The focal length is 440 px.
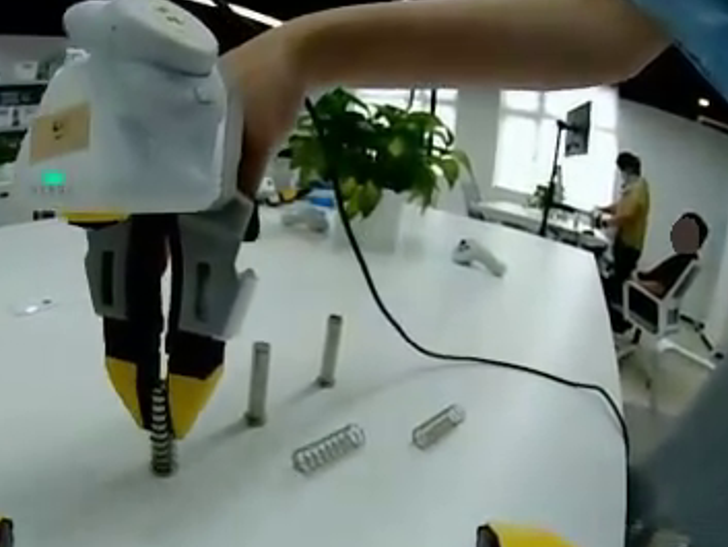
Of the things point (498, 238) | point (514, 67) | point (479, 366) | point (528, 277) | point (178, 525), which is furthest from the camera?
point (498, 238)

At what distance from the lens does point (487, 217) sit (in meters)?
3.587

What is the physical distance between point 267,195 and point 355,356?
1052mm

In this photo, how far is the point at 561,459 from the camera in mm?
291

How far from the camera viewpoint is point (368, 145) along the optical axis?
0.820 meters

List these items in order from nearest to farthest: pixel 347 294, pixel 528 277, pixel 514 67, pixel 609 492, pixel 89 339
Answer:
pixel 514 67
pixel 609 492
pixel 89 339
pixel 347 294
pixel 528 277

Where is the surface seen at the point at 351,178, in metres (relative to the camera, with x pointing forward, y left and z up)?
(0.828, 0.019, 0.182)

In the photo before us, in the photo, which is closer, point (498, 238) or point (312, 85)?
point (312, 85)

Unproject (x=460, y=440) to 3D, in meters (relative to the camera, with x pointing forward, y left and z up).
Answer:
(0.299, -0.076, -0.118)

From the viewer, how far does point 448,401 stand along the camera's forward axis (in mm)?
351

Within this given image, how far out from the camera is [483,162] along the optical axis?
17.414 feet

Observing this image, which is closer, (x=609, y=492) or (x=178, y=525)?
(x=178, y=525)

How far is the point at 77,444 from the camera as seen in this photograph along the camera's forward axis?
20.8 cm

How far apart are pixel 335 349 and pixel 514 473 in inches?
6.55

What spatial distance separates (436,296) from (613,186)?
4.893m

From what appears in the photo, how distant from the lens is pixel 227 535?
0.178 meters

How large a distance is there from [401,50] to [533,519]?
0.900 ft

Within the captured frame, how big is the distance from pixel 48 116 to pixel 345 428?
242 mm

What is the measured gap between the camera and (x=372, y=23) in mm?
202

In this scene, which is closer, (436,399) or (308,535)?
(308,535)

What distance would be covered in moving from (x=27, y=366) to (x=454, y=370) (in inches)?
15.25

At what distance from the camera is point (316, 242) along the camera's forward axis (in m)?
0.895

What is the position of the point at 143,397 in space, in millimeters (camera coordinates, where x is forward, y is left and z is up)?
(194, 111, -63)
